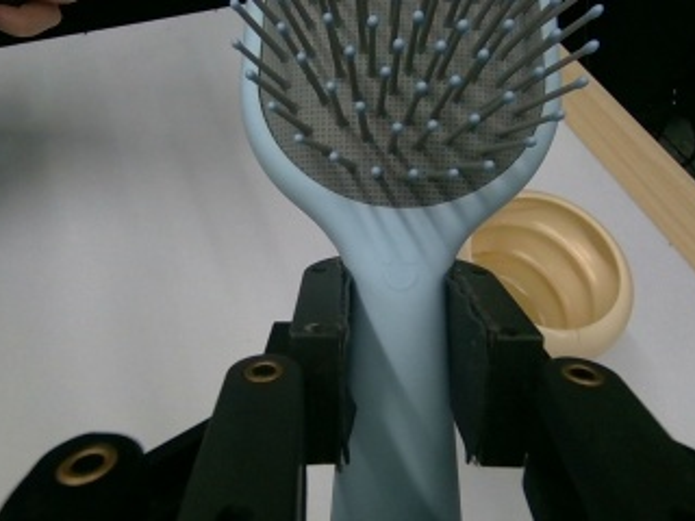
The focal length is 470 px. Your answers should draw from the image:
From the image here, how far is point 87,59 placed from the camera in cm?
42.4

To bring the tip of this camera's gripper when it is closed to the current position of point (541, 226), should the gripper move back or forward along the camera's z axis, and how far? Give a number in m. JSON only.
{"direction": "forward", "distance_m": 0.163}

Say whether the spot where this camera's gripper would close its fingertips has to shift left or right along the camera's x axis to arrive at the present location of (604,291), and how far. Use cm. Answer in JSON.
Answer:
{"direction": "right", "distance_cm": 12.7}

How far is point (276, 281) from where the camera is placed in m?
0.33

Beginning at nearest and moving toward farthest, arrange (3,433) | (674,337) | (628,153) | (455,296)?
1. (455,296)
2. (3,433)
3. (674,337)
4. (628,153)

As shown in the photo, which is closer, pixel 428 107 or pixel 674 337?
pixel 428 107

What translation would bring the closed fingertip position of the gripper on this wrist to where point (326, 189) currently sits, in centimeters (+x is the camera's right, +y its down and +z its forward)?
(-1.3, -2.0, -2.5)

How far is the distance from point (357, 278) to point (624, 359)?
30.9cm

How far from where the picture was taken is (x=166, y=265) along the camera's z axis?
33.2 cm

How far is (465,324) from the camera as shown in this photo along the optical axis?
7.8 centimetres

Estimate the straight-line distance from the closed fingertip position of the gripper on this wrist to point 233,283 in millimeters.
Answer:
235

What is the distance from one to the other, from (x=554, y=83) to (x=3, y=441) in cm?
33.2

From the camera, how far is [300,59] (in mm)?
82

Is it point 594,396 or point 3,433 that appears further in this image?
point 3,433

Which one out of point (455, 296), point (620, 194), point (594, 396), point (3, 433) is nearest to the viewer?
point (594, 396)

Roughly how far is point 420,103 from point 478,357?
0.149ft

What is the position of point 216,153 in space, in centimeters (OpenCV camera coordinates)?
(-10.7, -8.8, 38.4)

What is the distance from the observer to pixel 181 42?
444 millimetres

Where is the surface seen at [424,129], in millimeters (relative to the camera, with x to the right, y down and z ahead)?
(14, -24, 85)

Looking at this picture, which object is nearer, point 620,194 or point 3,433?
point 3,433

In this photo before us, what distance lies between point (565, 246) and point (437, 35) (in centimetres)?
22.2

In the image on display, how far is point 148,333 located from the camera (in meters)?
0.31

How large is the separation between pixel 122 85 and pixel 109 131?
5.4 cm

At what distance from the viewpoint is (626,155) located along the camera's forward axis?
0.45 meters

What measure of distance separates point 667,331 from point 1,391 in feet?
1.46

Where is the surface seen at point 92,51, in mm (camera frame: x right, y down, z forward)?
(-234, -192, 429)

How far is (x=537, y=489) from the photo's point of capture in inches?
2.57
